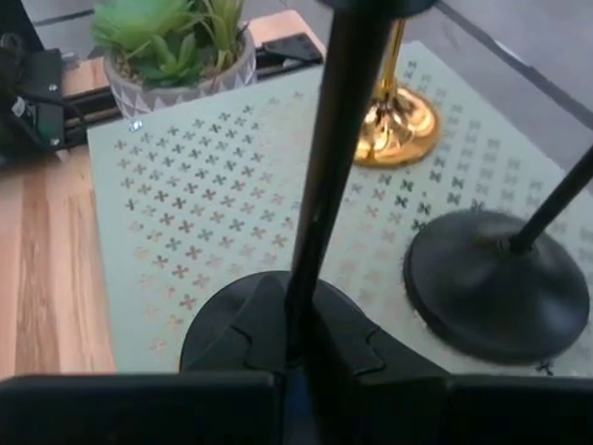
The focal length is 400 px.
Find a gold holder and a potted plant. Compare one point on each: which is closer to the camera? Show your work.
Gold holder: pixel (399, 131), depth ≈ 20.8 cm
Potted plant: pixel (177, 45), depth ≈ 31.1 cm
Depths: 20.8 < 31.1
Closer to the camera: gold holder
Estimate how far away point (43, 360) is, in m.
0.32
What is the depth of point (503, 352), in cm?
14.4
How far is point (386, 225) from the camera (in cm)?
18.7
